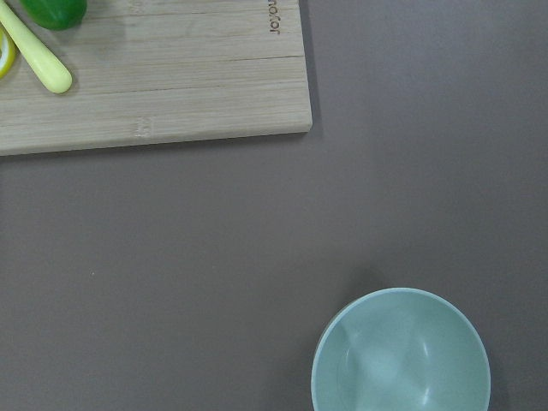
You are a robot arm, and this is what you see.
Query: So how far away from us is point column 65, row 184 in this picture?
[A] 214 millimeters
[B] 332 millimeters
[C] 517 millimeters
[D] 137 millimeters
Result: [B] 332 millimeters
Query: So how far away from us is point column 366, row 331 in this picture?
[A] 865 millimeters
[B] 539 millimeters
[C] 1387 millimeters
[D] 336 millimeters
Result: [D] 336 millimeters
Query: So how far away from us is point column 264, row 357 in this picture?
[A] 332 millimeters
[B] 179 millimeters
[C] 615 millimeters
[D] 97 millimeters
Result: [A] 332 millimeters
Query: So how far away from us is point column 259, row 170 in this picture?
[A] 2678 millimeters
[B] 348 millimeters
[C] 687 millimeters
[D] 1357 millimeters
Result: [B] 348 millimeters
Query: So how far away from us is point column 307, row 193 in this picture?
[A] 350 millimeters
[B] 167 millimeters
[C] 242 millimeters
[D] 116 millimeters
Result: [A] 350 millimeters
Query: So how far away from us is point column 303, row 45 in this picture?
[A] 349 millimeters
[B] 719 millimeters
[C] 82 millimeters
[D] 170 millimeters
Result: [A] 349 millimeters
